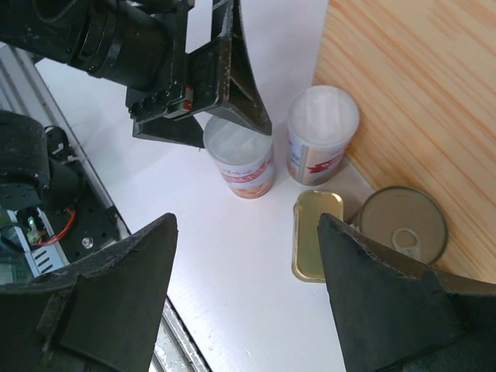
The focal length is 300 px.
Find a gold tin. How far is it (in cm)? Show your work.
Location: (314, 203)
Endpoints: (313, 281), (320, 191)
Span in the image = √((320 − 313)² + (281 − 191)²) = 90 px
Real span ≈ 9.6 cm
Distance from the camera = focal length × real span ÷ span in the image = 300 × 9.6 ÷ 90 = 32.0 cm
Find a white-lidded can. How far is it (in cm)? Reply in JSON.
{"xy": [324, 115], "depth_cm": 28.0}
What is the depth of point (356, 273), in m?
0.10
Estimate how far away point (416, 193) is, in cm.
26.6
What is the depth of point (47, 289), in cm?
5.7
